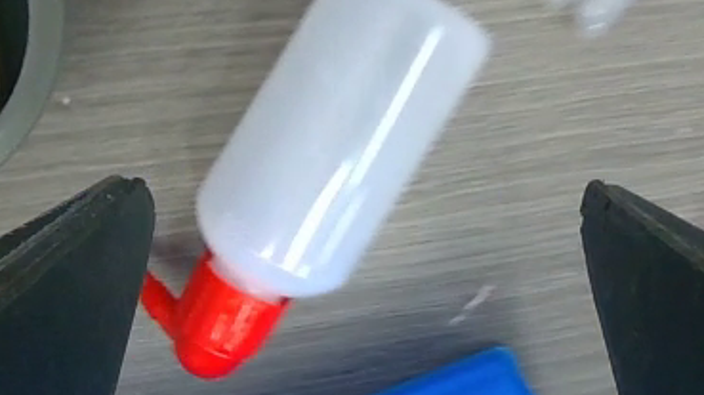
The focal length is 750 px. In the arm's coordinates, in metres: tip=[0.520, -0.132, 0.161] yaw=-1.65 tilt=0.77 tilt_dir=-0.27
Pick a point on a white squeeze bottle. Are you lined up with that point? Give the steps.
White squeeze bottle: pixel (382, 58)
Spot straight below the gripper: (320, 126)
Gap right in the image ~ 0.018 m
Gap up in the image ~ 0.021 m
Image right, in the arm's axes = (cos(yaw), sin(yaw)) = (cos(-1.65), sin(-1.65)) = (-0.079, -0.997)
Image up, in the arm's axes = (-sin(yaw), cos(yaw)) = (0.997, -0.079)
Move = gap right * image right + gap up * image up = 0.018 * (-0.079, -0.997) + 0.021 * (0.997, -0.079) = (0.020, -0.020) m
New position = tip + move = (0.520, -0.132) + (0.020, -0.020) = (0.540, -0.152) m
Distance to move = sqrt(0.020**2 + (-0.020)**2) = 0.028 m
Lined up (within 0.02 m)? 0.028 >= 0.02, so no
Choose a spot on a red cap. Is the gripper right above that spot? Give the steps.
Red cap: pixel (216, 325)
Spot straight below the gripper: (320, 126)
Gap right in the image ~ -0.034 m
Gap up in the image ~ -0.067 m
Image right, in the arm's axes = (cos(yaw), sin(yaw)) = (cos(-1.65), sin(-1.65)) = (-0.079, -0.997)
Image up, in the arm's axes = (-sin(yaw), cos(yaw)) = (0.997, -0.079)
Move = gap right * image right + gap up * image up = -0.034 * (-0.079, -0.997) + (-0.067) * (0.997, -0.079) = (-0.064, 0.039) m
New position = tip + move = (0.520, -0.132) + (-0.064, 0.039) = (0.456, -0.093) m
Distance to move = sqrt((-0.064)**2 + 0.039**2) = 0.075 m
Lined up (within 0.02 m)? 0.075 >= 0.02, so no
